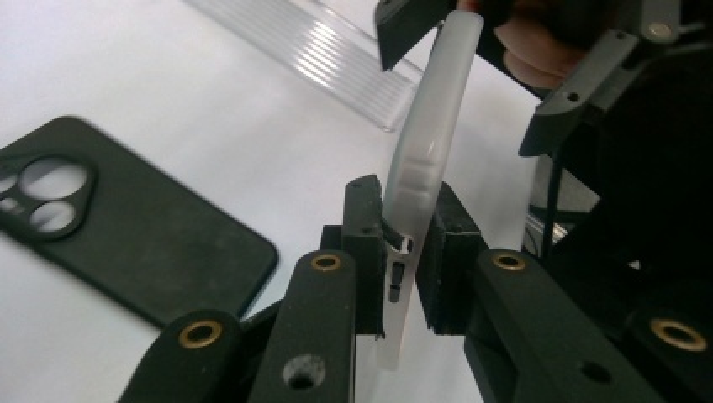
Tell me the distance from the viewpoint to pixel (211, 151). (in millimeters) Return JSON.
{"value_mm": 265}
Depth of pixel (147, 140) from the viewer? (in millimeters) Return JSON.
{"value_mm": 251}
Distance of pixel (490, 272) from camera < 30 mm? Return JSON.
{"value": false}
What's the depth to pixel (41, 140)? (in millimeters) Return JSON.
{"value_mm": 214}
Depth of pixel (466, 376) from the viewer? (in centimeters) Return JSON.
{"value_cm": 25.7}
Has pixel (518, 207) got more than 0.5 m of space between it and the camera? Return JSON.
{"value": false}
